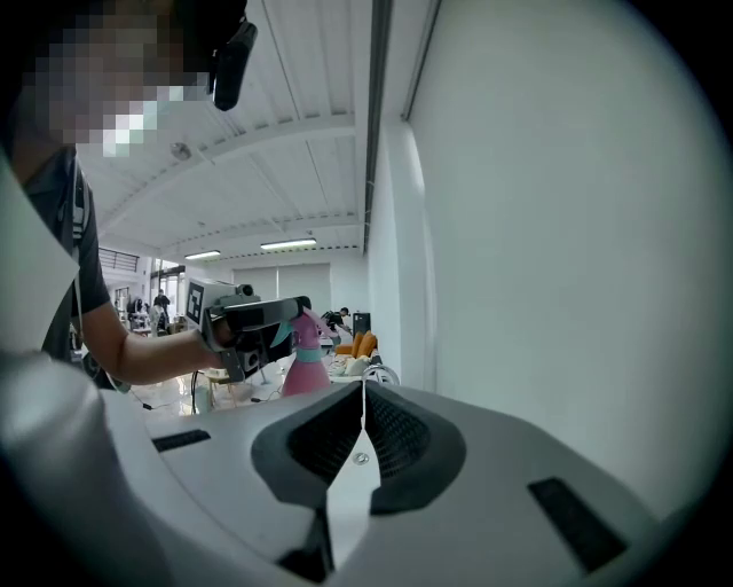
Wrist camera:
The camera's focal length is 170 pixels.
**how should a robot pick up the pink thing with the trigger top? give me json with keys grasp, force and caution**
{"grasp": "around the neck or body, keeping it upright", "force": "gentle but firm", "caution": "avoid squeezing the trigger by accident"}

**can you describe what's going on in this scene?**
a person in a dark short-sleeved top is on the left, with a gripper-like device at their hand next to a pink object. they're in a big bright room with white walls and a curved white ceiling with lights on. there's some furniture and clutter in the background.

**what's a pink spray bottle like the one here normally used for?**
spraying water or cleaning liquid

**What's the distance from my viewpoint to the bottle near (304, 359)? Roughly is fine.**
0.2 m

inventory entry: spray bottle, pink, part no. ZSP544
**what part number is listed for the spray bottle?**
the part number listed is ZSP544.

